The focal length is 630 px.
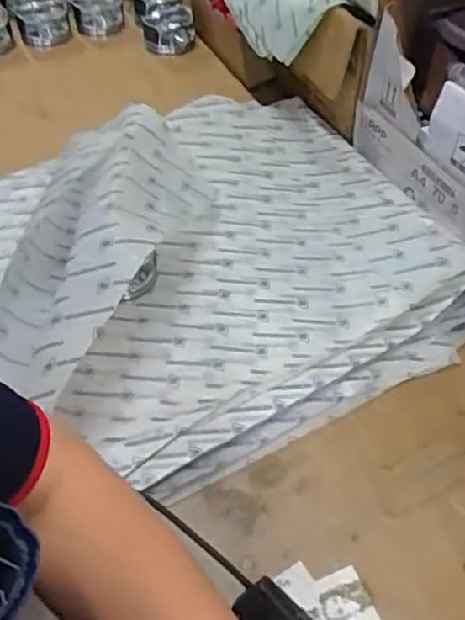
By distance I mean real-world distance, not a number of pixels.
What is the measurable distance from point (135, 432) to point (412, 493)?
0.846ft

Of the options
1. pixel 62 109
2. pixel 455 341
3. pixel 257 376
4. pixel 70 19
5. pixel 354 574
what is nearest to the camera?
pixel 354 574

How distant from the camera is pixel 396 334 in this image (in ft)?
2.169

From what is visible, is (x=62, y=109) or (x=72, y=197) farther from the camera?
(x=62, y=109)

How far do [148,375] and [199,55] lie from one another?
0.614 m

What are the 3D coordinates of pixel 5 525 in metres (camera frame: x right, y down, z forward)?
(-0.100, 0.095, 0.284)

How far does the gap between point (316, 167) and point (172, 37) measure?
372 mm

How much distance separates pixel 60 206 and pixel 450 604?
578mm

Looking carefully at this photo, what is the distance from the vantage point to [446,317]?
2.206ft

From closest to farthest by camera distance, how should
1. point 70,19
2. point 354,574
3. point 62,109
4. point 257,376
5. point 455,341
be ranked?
point 354,574 < point 257,376 < point 455,341 < point 62,109 < point 70,19

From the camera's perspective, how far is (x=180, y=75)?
98.6 centimetres

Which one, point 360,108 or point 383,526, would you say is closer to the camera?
point 383,526

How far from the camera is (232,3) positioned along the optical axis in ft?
2.746

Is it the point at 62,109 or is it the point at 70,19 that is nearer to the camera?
the point at 62,109

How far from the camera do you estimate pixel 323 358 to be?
63.1 centimetres

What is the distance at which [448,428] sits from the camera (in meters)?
0.613

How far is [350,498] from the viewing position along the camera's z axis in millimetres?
567

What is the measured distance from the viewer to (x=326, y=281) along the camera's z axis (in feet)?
2.278

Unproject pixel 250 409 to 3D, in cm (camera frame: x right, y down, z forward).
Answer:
(1.7, 9.4, 59.9)

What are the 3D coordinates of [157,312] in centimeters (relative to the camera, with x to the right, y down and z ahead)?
(-7.9, 0.3, 66.6)

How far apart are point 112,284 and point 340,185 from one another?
36.9cm

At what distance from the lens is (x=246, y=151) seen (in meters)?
0.834

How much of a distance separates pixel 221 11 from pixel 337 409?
0.649 metres
